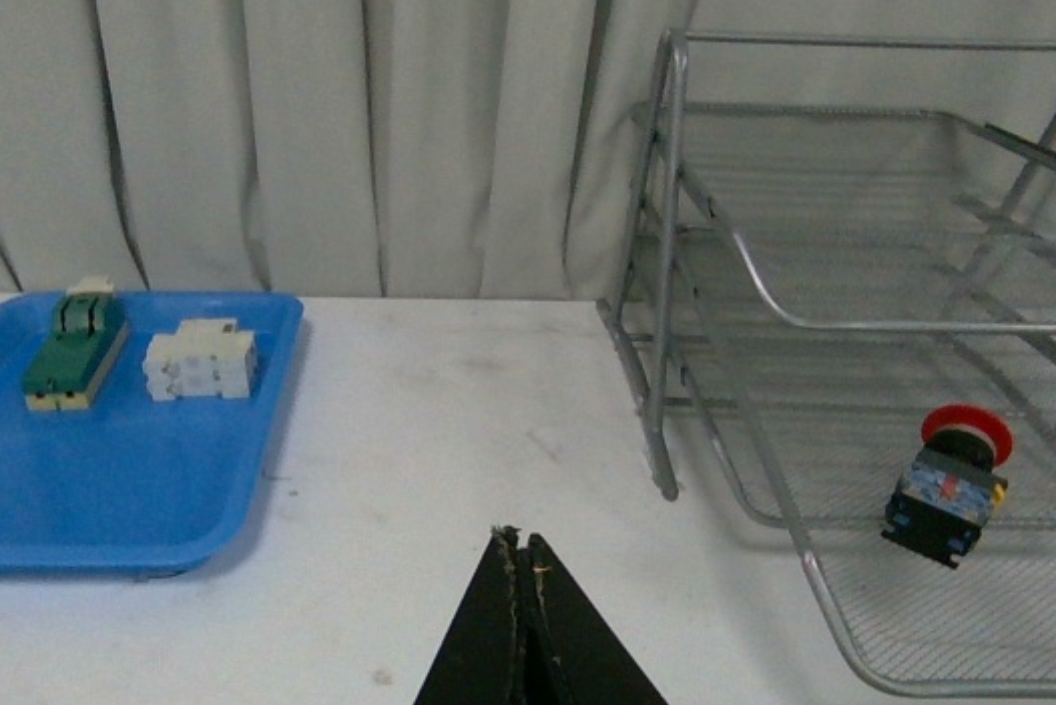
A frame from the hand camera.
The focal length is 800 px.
In camera coordinates, the green block at 71,354 has a depth of 60.9 cm.
From the viewpoint of this photo, the button at 948,487 is 34.2 cm away.
From where the picture was taken, the white block at 201,362 is about 59.7 cm away.
